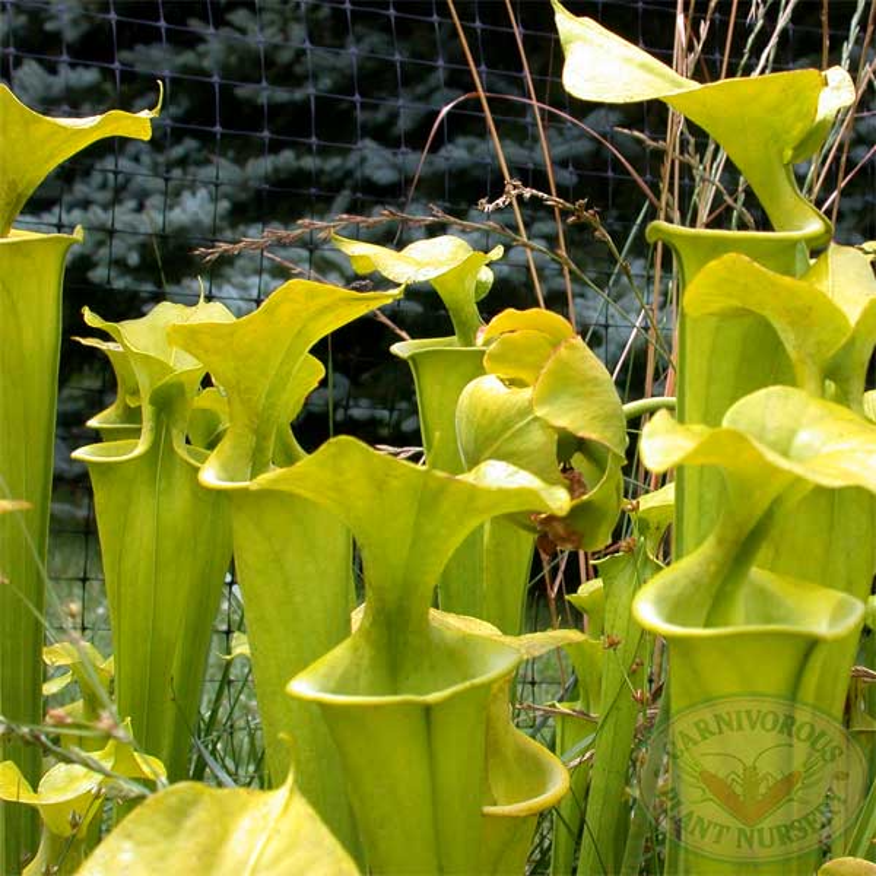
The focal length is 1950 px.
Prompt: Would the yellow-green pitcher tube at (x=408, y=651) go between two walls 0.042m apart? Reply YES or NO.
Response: NO

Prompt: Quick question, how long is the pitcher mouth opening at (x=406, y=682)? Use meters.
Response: about 0.084m

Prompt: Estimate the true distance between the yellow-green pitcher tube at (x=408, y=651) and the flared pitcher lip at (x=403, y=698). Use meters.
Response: about 0.034m

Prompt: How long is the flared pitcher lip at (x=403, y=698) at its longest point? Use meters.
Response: about 0.083m

